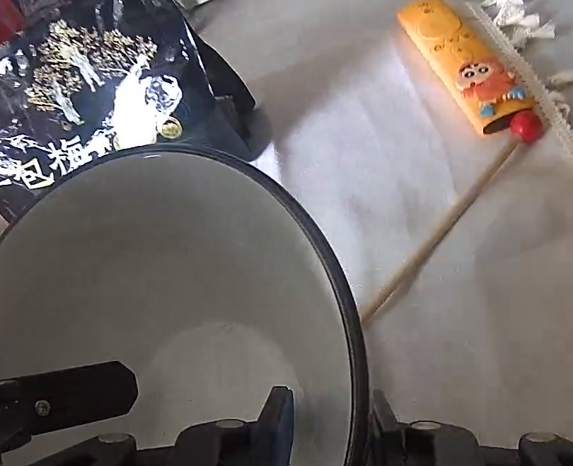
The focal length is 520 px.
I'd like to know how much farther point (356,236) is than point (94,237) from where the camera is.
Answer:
15.6 cm
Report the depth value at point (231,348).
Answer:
16.1 cm
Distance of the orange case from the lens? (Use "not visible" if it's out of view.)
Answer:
32.6 cm
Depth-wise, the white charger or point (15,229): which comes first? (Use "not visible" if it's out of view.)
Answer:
not visible
